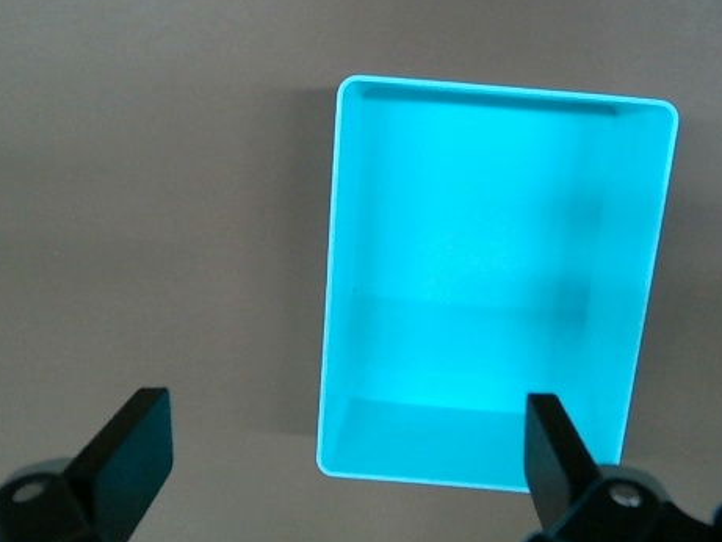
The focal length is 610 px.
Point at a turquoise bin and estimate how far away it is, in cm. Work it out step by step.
Pixel: (495, 212)
Edge pixels: (477, 486), (509, 88)
Span in the image = sqrt((509 - 477)^2 + (486 - 88)^2) = 399 px
True span ≈ 32.8 cm
Depth = focal length * true span / span in the image = 610 * 32.8 / 399 = 50.1 cm
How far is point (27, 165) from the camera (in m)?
0.546
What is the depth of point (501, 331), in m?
0.558
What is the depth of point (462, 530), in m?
0.602
